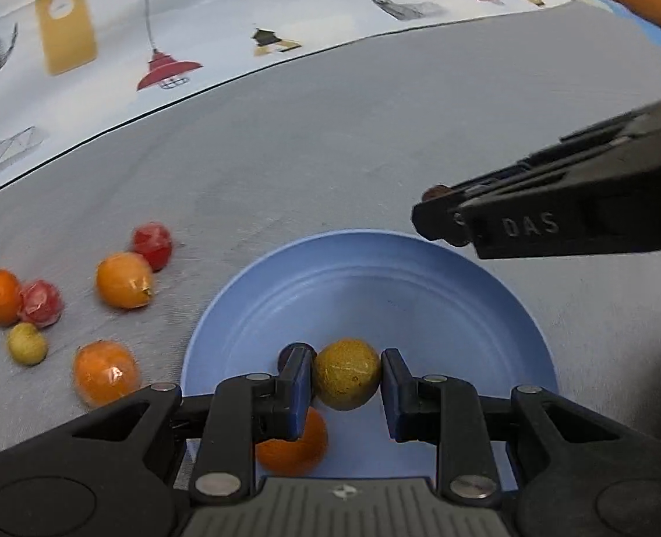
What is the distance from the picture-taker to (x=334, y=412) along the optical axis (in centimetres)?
22.9

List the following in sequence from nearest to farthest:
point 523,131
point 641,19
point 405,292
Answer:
point 405,292
point 523,131
point 641,19

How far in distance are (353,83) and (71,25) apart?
33.6cm

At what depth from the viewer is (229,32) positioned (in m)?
0.49

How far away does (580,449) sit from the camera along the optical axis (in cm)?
6.4

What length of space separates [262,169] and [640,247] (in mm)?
306

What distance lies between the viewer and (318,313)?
26.4cm

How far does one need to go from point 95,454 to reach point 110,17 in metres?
0.51

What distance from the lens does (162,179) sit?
13.33 inches

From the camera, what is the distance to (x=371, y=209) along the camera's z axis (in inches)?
12.91

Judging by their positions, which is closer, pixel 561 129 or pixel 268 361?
pixel 268 361

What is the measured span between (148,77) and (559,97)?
503 millimetres

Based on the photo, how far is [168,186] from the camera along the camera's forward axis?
33.4cm

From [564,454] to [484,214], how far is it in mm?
81

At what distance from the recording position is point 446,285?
0.27 meters

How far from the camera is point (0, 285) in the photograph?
0.23 meters

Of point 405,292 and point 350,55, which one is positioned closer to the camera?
point 405,292

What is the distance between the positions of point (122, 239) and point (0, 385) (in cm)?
14.2

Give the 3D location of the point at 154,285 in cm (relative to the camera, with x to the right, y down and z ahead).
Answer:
(-12.0, 1.2, 27.9)

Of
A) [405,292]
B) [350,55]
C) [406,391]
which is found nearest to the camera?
[406,391]

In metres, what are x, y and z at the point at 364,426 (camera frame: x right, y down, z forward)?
(0.018, 0.085, 0.224)

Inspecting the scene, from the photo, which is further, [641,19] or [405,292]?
[641,19]

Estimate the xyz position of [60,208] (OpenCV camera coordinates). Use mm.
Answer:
(-228, -49, 314)
